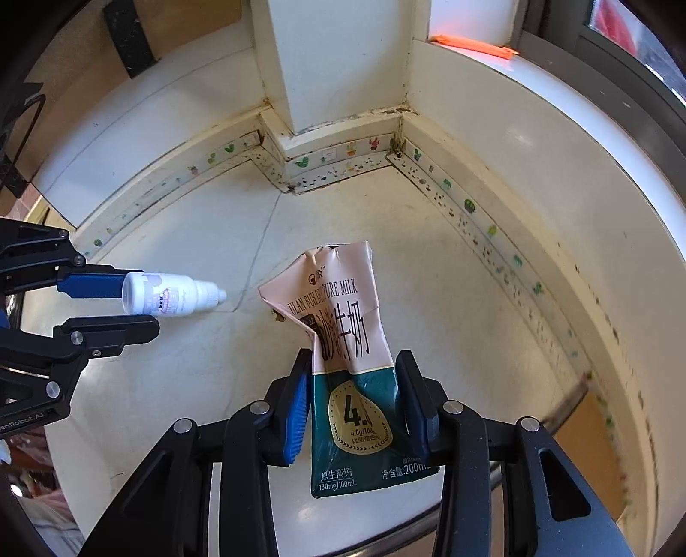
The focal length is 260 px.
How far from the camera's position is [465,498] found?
0.148 feet

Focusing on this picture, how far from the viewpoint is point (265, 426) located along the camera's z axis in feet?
0.271

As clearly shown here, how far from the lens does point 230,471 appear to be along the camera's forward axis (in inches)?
2.10

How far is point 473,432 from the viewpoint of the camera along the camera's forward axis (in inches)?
2.94
